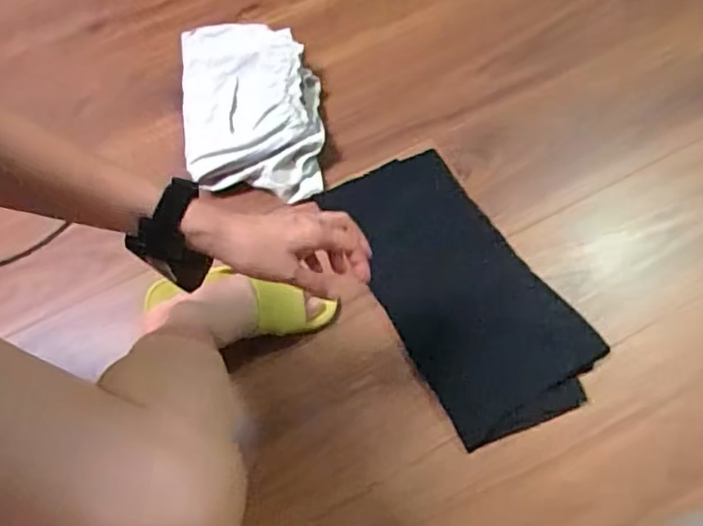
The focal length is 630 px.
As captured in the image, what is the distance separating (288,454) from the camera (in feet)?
2.489

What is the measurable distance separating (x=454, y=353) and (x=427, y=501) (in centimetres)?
18.4

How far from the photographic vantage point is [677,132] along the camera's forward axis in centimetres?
95.2

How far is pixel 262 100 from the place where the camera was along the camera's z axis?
2.957ft

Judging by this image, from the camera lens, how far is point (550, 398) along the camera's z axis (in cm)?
78.4

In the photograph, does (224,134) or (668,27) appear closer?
(224,134)

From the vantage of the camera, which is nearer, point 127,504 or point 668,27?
point 127,504

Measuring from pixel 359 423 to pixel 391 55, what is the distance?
59.2 centimetres

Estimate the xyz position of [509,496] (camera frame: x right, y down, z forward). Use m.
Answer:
(0.187, 0.276, 0.740)

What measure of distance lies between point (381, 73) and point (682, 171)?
479mm

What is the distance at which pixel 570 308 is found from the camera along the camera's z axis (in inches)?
31.98

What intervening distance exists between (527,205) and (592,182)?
0.346ft

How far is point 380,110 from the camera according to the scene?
97.2 centimetres

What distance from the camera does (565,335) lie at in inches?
31.71

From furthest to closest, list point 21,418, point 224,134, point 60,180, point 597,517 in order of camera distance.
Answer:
point 224,134
point 597,517
point 60,180
point 21,418

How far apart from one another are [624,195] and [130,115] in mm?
755

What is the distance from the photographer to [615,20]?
3.410ft

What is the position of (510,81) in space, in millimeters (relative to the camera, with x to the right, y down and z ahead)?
(253, -289, 995)

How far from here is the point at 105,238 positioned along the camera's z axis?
84.4 cm

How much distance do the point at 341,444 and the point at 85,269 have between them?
0.421 meters

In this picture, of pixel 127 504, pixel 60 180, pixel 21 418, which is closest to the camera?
pixel 127 504

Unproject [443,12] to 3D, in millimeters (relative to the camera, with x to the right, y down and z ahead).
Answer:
(155, -422, 1056)
